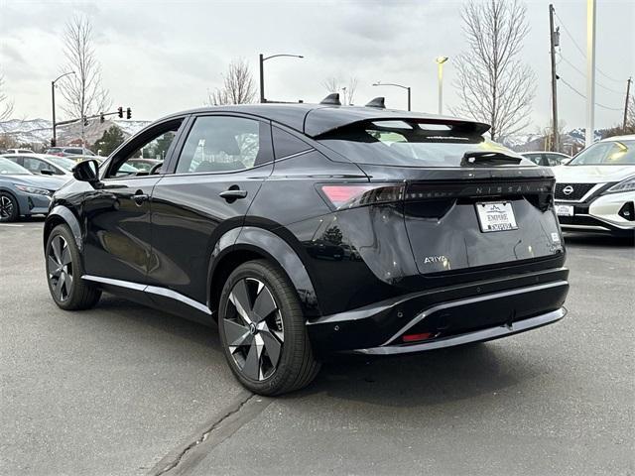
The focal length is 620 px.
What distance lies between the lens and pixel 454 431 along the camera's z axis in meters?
2.98

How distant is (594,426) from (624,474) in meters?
0.44

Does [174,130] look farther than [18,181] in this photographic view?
No

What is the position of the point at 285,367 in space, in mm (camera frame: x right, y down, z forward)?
(-167, 669, 3180)

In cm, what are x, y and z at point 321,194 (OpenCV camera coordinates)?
(2, -21, 306)

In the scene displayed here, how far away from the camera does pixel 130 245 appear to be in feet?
14.3

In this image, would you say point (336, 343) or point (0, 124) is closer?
point (336, 343)

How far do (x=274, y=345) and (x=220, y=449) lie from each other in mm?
622

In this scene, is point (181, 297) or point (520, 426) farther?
point (181, 297)

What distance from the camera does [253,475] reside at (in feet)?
8.52

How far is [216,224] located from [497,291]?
1.60 m

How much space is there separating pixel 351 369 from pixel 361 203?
133 centimetres

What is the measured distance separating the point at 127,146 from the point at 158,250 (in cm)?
110

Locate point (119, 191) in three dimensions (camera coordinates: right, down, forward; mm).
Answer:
(-1454, -339, 4520)

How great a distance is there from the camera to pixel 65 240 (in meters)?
5.14

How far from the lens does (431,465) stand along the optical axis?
2662 millimetres

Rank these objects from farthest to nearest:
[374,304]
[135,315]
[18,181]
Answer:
[18,181]
[135,315]
[374,304]

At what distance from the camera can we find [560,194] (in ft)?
28.9

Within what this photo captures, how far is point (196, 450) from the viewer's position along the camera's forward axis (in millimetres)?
2812

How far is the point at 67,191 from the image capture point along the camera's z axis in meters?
5.23

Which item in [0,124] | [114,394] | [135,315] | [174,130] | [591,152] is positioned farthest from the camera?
[0,124]

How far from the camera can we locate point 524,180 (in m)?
3.40

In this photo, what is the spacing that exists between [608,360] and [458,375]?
1.07m
